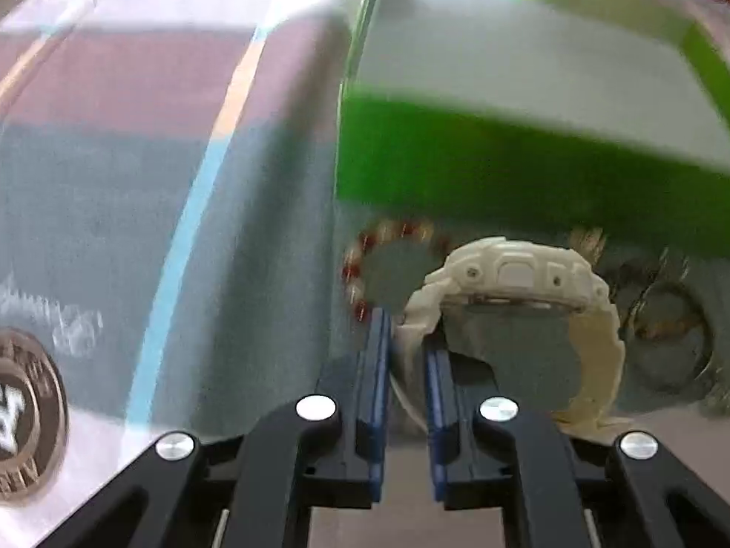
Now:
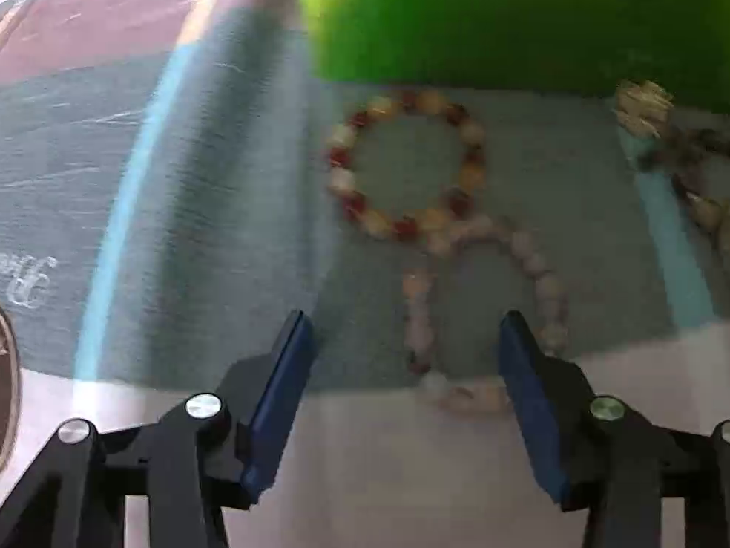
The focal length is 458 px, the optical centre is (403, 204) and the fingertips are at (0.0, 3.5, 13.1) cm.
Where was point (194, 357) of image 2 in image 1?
[236, 411]
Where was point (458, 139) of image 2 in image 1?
[442, 262]
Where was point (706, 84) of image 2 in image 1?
[645, 227]
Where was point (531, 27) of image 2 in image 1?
[509, 185]
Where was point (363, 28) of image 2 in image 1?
[379, 171]
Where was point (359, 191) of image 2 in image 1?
[366, 298]
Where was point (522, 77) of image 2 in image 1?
[496, 215]
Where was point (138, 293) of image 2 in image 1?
[194, 358]
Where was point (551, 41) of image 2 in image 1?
[523, 195]
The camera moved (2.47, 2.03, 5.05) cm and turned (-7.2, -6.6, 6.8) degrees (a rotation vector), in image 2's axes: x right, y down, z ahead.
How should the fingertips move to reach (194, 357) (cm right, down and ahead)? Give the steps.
Same point in image 1: (236, 411)
Lens distortion: noticeable, but triangulation still works here
With the camera's turn undone = (236, 411) rotated by (7.2, 6.6, -6.8) degrees = (320, 354)
Disparity in x = 320 - 194 = 126 px
Pixels from centre = 320 - 403 = -83 px
Depth = (focal length * move right - pixels from centre * move ahead) / disparity = (458 * 2.47 - (-83) * 5.05) / 126 = (1131.26 - (-419.15)) / 126 = 1550.41 / 126 = 12.3 cm
Right of the camera: about -6.3 cm
Down from the camera: about 4.6 cm
Offset = (right, down, depth) - fingertips = (-6.3, 4.6, 12.3) - (0.0, 3.5, 13.1) = (-6.3, 1.1, -0.8) cm
If I closed now, would that point be between the fingertips? no
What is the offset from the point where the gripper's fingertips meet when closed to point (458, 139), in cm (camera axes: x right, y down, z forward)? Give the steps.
Same point in image 1: (442, 262)
Lens distortion: small
With the camera's turn undone = (442, 262) rotated by (7.2, 6.6, -6.8) degrees = (499, 196)
Disparity in y = 196 - 139 = 57 px
Pixels from centre = 196 - 204 = -8 px
Depth = (focal length * move down - pixels from centre * move ahead) / disparity = (458 * 2.03 - (-8) * 5.05) / 57 = (929.74 - (-40.4)) / 57 = 970.14 / 57 = 17.0 cm
Right of the camera = (x - centre x) * depth / focal length = (458 - 403) * 17.0 / 458 = 2.0 cm
Down from the camera = (y - centre y) * depth / focal length = (139 - 204) * 17.0 / 458 = -2.4 cm
Offset = (right, down, depth) - fingertips = (2.0, -2.4, 17.0) - (0.0, 3.5, 13.1) = (2.0, -5.9, 3.9) cm
If I closed now, would that point be between the fingertips? no
